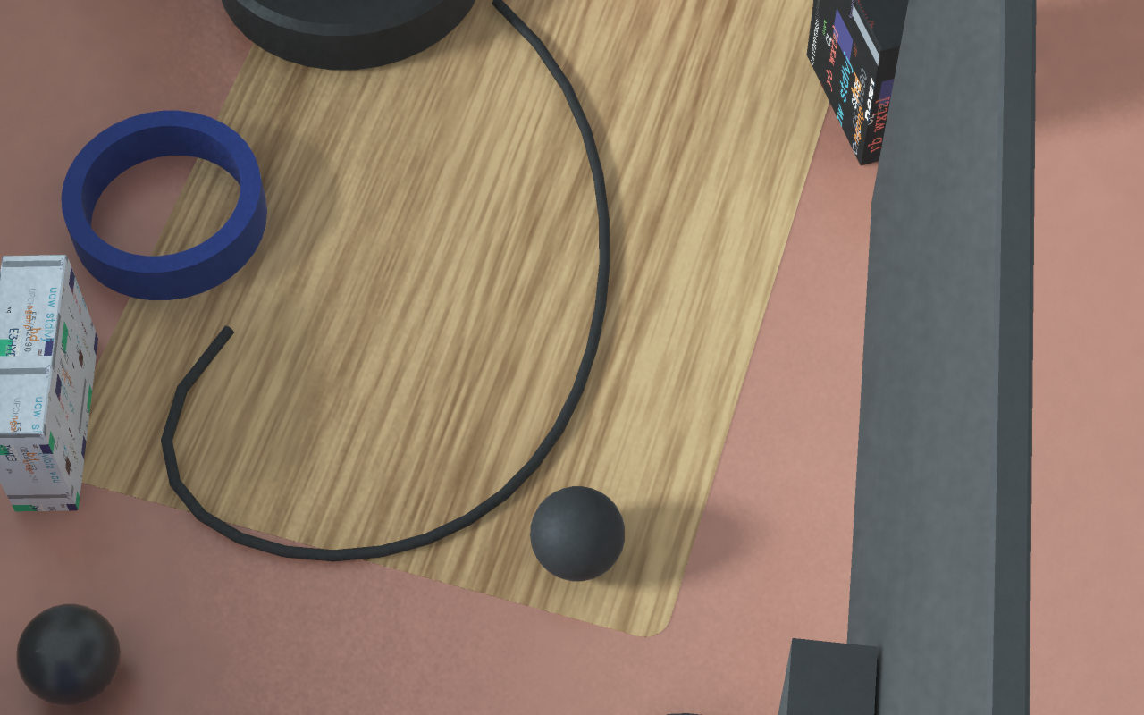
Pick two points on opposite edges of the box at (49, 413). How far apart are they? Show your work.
True span ≈ 11.4 cm
Edge pixels: (49, 255), (49, 510)
Apparent span = 510 - 255 = 255 px
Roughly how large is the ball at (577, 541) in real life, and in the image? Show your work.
True span ≈ 4.0 cm
Edge pixels: (577, 486), (577, 580)
Apparent span = 580 - 486 = 94 px
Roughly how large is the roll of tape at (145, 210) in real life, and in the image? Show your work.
True span ≈ 9.3 cm
Edge pixels: (69, 232), (260, 178)
Apparent span = √((260 - 69)² + (232 - 178)²) = 198 px
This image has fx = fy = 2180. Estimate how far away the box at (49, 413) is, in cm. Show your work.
Distance = focal length · true span / apparent span = 2180 · 11.4 / 255 = 97.5 cm
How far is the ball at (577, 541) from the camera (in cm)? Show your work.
Distance = focal length · true span / apparent span = 2180 · 4.0 / 94 = 92.8 cm
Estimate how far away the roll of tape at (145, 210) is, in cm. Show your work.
Distance = focal length · true span / apparent span = 2180 · 9.3 / 198 = 102.4 cm
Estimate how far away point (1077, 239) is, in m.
1.05
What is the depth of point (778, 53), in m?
1.11
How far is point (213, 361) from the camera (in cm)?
101.9
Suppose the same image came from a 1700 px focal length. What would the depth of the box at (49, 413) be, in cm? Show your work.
Distance = focal length · true span / apparent span = 1700 · 11.4 / 255 = 76.0 cm
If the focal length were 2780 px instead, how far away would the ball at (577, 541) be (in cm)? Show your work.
Distance = focal length · true span / apparent span = 2780 · 4.0 / 94 = 118.3 cm
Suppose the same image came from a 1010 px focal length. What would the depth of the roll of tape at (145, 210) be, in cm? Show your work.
Distance = focal length · true span / apparent span = 1010 · 9.3 / 198 = 47.4 cm
